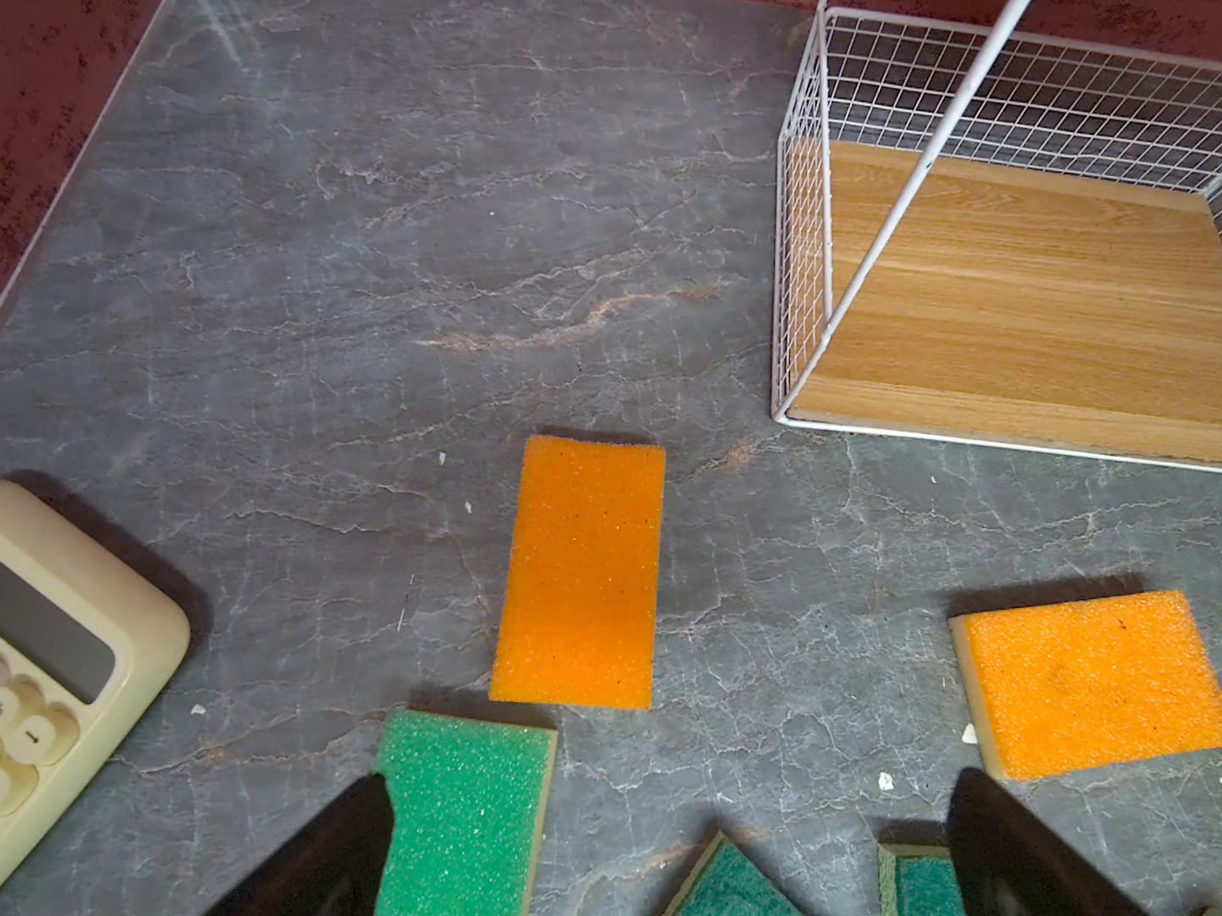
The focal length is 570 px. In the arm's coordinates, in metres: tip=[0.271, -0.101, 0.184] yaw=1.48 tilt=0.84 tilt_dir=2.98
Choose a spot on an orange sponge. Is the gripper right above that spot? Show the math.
Orange sponge: at (578, 575)
Spot straight below the gripper: (632, 753)
Error right in the picture ≈ -0.027 m
Error up in the picture ≈ 0.071 m
Picture right, in the arm's axes = (cos(yaw), sin(yaw)) = (cos(1.48), sin(1.48)) = (0.091, 0.996)
Picture up, in the arm's axes = (-sin(yaw), cos(yaw)) = (-0.996, 0.091)
Move = error right * picture right + error up * picture up = -0.027 * (0.091, 0.996) + 0.071 * (-0.996, 0.091) = (-0.073, -0.020) m
Target = tip + move = (0.271, -0.101) + (-0.073, -0.020) = (0.198, -0.121) m
Length of the move = sqrt((-0.073)^2 + (-0.020)^2) = 0.076 m
Lined up (within 0.02 m)? 0.076 >= 0.02, so no
